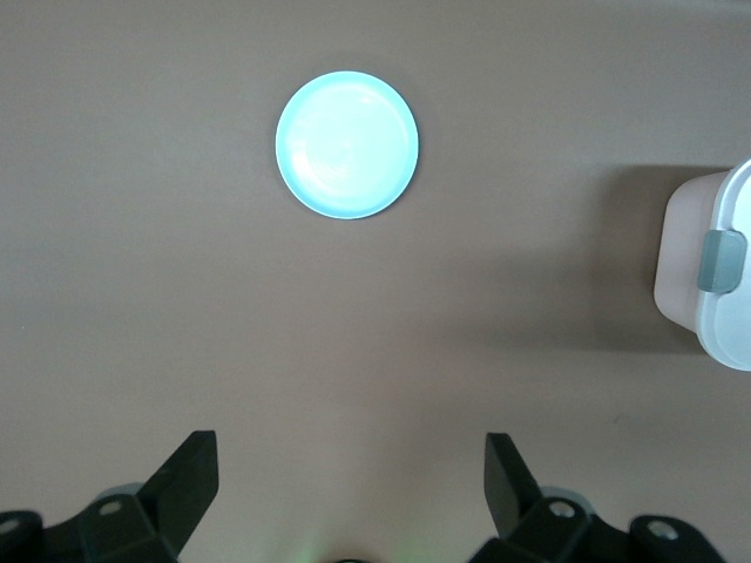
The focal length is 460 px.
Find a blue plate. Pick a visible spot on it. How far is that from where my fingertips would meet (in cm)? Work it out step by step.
Where the fingertips would meet: pixel (350, 458), depth ≈ 16.4 cm
Blue plate: pixel (347, 146), depth ≈ 59.8 cm
Forward = object depth - fingertip depth = 59.8 - 16.4 = 43.4 cm
Right of the fingertips ≈ -3.1 cm
Down from the fingertips ≈ -24.7 cm
Distance = √(forward² + right² + down²) = √(43.4² + (-3.1)² + (-24.7)²) = 50.0 cm
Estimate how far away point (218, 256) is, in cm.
63.4
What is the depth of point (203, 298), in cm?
64.5
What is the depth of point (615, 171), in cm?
60.3
